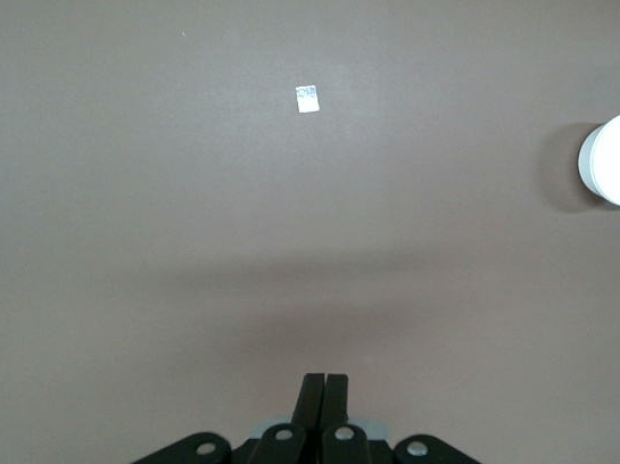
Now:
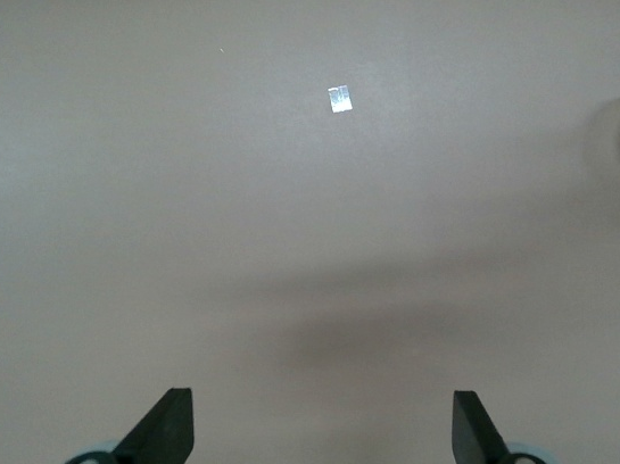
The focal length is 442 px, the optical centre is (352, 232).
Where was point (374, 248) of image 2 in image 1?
[333, 253]
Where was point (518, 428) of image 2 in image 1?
[461, 435]
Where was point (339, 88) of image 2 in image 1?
[307, 87]
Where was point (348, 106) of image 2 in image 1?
[315, 107]
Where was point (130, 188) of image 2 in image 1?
[70, 174]
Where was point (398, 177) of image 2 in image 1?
[361, 184]
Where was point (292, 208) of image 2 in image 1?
[250, 208]
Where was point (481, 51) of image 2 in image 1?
[451, 65]
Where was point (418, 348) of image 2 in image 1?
[370, 356]
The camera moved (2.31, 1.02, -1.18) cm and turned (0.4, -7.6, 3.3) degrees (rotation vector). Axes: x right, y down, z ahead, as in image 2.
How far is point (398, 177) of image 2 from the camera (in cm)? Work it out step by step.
Match in image 1: (361, 184)
Lens distortion: small
Corrected for the turn = (361, 184) rotated by (-0.4, 7.6, -3.3) degrees = (417, 184)
Parallax in x = 417 - 398 = 19 px
Pixels from centre = 417 - 352 = 65 px
Depth = (focal length · move right - pixels from centre · move ahead) / parallax = (442 · 2.31 - 65 · (-1.18)) / 19 = (1021.02 - (-76.7)) / 19 = 1097.72 / 19 = 57.8 cm
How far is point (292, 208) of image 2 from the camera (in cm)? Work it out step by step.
Match in image 1: (250, 208)
Lens distortion: small
Corrected for the turn = (250, 208) rotated by (-0.4, 7.6, -3.3) degrees = (309, 216)
Parallax in x = 309 - 292 = 17 px
Pixels from centre = 309 - 352 = -43 px
Depth = (focal length · move right - pixels from centre · move ahead) / parallax = (442 · 2.31 - (-43) · (-1.18)) / 17 = (1021.02 - 50.74) / 17 = 970.28 / 17 = 57.1 cm
